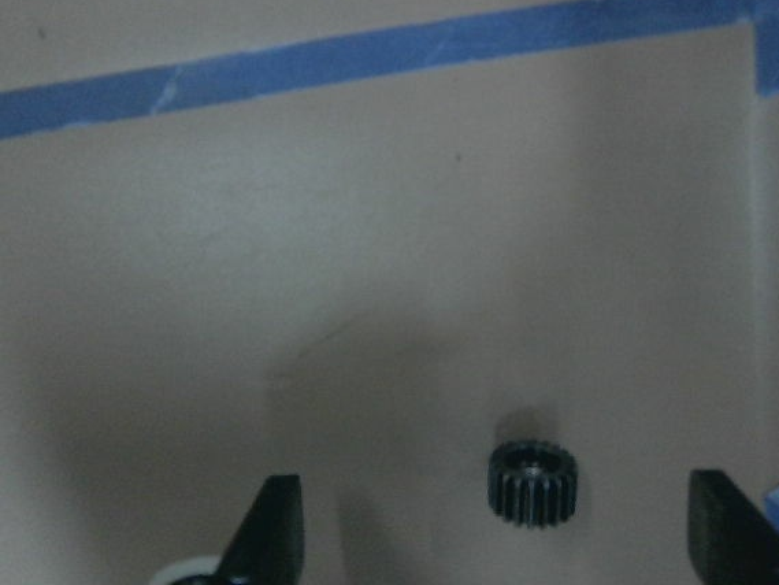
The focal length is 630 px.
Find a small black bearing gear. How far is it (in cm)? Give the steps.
Pixel: (534, 474)
Edge pixels: (489, 481), (575, 487)
Apparent span = sqrt((575 - 489)^2 + (487 - 481)^2) = 86 px
True span: about 2.1 cm
Depth = focal length * true span / apparent span = 630 * 2.1 / 86 = 15.4 cm
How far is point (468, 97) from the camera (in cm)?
14.7
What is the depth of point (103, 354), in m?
0.156
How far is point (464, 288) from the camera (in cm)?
15.7
